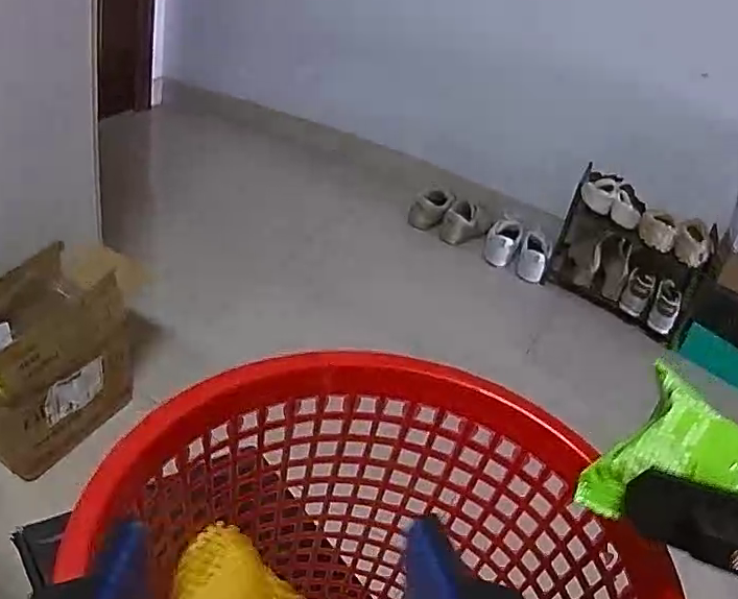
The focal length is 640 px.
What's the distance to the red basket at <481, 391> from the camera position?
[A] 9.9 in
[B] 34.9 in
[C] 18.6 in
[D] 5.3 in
A
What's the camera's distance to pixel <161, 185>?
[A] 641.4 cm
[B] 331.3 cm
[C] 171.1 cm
C
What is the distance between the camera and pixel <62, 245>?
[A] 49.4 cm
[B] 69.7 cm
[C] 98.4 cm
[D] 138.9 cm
C
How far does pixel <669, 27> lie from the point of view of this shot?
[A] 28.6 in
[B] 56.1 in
B
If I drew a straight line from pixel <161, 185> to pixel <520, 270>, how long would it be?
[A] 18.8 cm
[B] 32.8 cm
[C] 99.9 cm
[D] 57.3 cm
C
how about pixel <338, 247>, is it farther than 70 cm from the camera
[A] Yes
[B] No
A
